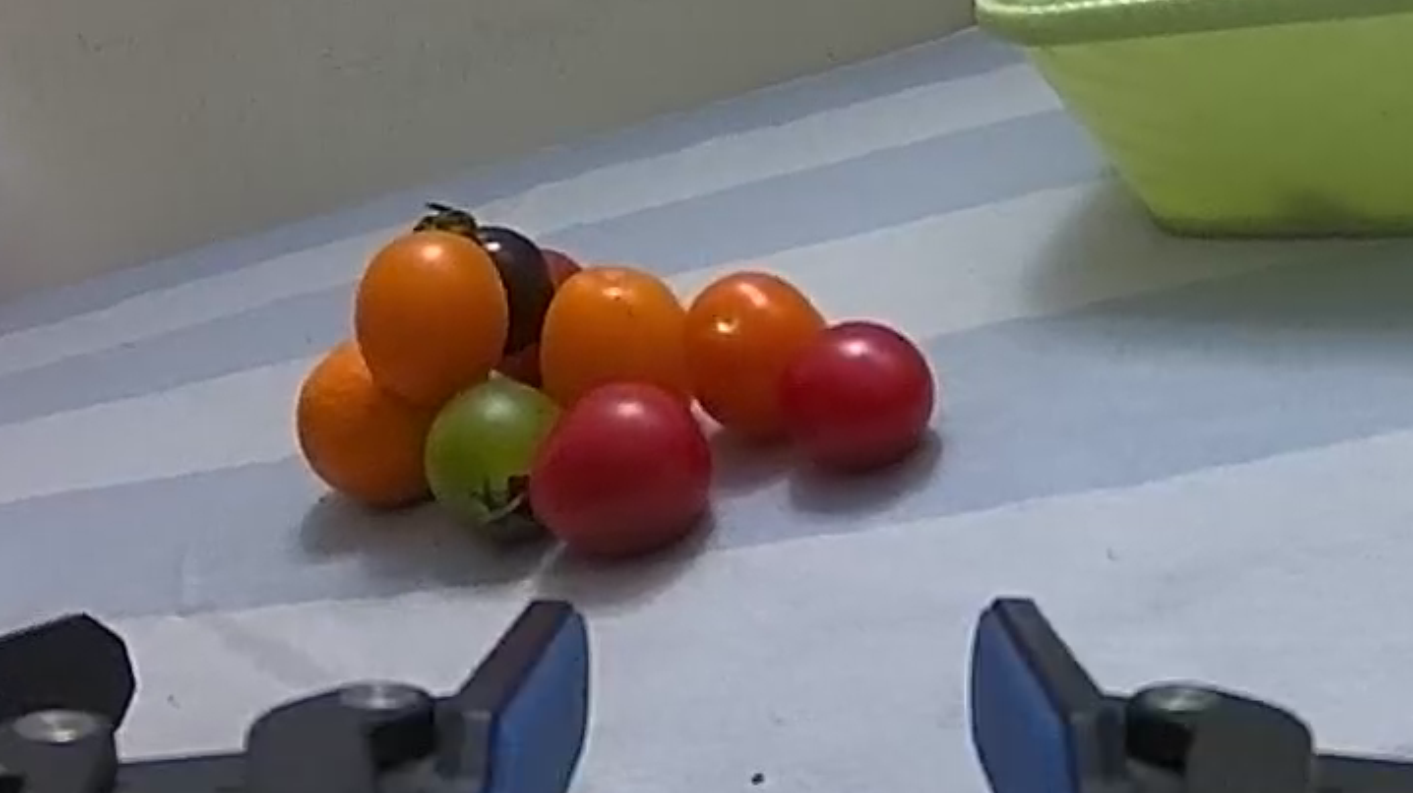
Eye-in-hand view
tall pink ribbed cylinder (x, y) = not visible
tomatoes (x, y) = (620,471)
